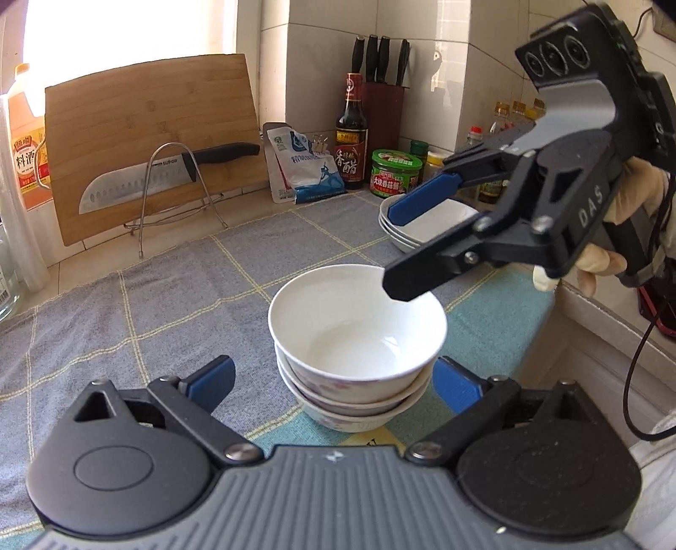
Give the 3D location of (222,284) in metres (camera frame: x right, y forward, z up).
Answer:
(-0.132, 0.357, -0.001)

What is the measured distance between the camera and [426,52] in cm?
52.5

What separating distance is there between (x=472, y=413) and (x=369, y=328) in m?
0.165

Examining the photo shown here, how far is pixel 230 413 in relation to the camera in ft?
0.733

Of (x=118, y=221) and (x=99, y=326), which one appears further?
(x=118, y=221)

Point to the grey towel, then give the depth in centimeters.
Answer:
[148,305], 31.6 centimeters

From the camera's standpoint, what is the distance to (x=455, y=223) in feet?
1.612

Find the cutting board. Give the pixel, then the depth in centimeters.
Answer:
[148,140], 36.9 centimeters

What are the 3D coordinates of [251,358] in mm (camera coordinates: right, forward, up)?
(-75, 272, -67)

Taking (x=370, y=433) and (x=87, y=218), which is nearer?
(x=370, y=433)

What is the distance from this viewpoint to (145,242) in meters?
0.430

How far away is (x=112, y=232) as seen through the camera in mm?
440

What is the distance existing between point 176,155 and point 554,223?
46.6cm

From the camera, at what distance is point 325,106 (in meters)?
0.620

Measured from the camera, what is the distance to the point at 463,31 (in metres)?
0.439

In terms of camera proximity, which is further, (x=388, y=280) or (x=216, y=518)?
(x=388, y=280)

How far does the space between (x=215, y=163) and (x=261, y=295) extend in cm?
24.2

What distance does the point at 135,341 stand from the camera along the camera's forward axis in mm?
270

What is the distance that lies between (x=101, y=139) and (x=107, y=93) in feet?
0.248
